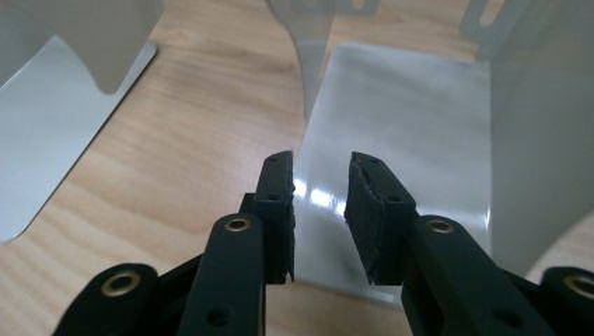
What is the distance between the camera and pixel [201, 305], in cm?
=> 4.9cm
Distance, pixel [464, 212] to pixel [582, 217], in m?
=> 0.045m
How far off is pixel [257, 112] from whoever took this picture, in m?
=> 0.163m
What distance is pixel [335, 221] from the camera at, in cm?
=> 13.0cm
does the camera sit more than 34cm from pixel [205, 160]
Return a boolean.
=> false
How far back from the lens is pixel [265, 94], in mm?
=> 169mm
